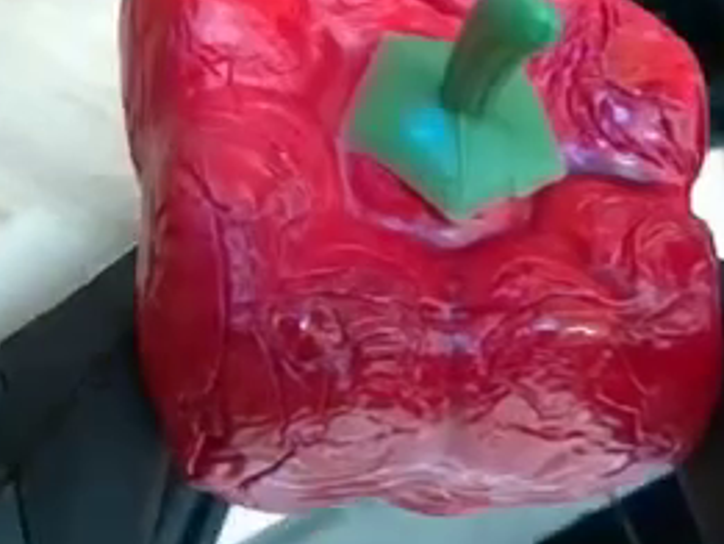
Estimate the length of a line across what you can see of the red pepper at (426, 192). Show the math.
True size: about 5.2 cm
Endpoints: (146, 210), (694, 176)
Size in the image = sqrt((694 - 146)^2 + (210 - 176)^2) = 549 px
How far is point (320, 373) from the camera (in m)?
0.075
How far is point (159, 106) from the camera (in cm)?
8.2
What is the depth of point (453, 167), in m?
0.079
